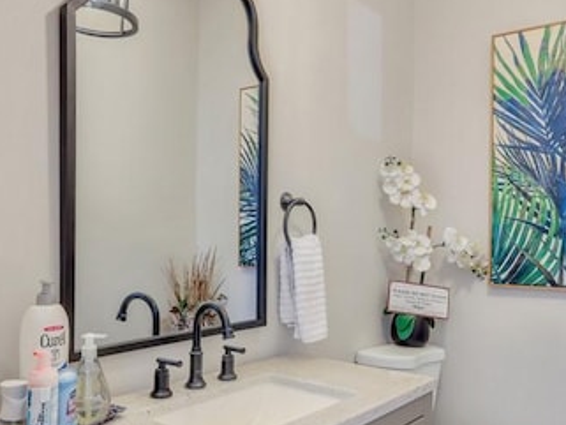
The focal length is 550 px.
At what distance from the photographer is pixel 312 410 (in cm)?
132

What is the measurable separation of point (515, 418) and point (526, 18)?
152cm

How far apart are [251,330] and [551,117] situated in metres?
1.33

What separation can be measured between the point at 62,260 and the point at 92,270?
8 centimetres

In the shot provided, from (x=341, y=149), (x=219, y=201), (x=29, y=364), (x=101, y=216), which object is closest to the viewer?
(x=29, y=364)

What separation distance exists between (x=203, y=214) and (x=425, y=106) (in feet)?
4.12

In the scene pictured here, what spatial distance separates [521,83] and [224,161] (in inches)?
48.2

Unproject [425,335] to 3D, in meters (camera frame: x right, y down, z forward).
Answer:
(0.56, 0.49, 2.11)

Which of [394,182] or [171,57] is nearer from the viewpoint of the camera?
[171,57]

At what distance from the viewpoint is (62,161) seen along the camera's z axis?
1151mm

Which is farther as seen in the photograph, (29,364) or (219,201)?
(219,201)

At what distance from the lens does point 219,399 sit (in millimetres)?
1284

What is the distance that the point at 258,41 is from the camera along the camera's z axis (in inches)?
64.7

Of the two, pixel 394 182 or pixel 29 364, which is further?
pixel 394 182

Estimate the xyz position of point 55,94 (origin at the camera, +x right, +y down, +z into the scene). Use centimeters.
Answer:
(-45, -23, 115)

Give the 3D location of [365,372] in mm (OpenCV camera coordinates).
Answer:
(228, 441, 1472)

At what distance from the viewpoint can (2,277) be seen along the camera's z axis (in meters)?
1.06

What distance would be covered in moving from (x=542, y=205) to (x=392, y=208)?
1.84 ft

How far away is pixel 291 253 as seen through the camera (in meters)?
1.63

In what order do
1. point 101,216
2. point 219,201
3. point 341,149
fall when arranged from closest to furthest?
point 101,216 < point 219,201 < point 341,149

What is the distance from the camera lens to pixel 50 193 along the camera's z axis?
1140 millimetres

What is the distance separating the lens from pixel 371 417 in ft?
3.72

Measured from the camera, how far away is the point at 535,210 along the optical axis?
1.99 m
